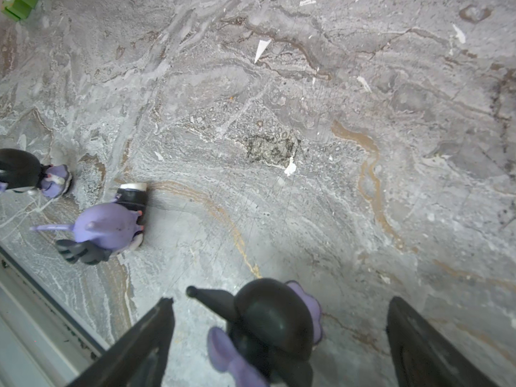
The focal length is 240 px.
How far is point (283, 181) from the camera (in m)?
0.15
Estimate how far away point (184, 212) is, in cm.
17.1
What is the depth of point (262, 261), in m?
0.14
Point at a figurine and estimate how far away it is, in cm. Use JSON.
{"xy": [108, 228], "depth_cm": 14.9}
